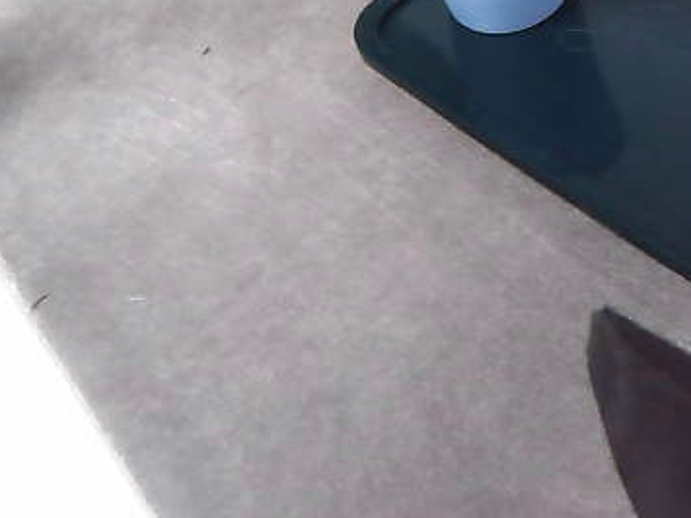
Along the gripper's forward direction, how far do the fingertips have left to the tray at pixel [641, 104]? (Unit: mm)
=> approximately 224 millimetres
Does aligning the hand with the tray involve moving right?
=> yes
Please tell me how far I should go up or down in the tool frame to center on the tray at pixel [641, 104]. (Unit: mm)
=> down: 45 millimetres
